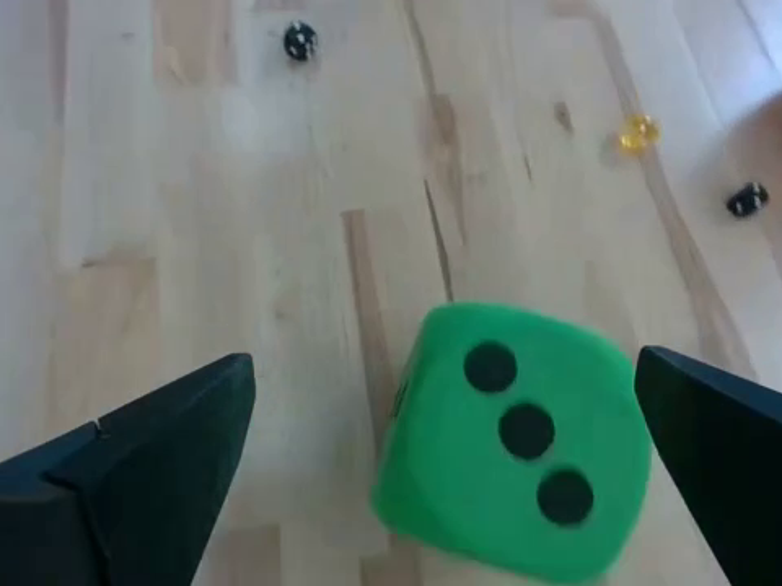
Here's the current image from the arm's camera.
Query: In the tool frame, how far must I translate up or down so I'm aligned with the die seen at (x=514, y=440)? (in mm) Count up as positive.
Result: -42
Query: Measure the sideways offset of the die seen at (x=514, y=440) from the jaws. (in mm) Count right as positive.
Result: 21
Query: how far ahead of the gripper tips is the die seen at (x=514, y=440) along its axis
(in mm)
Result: 37
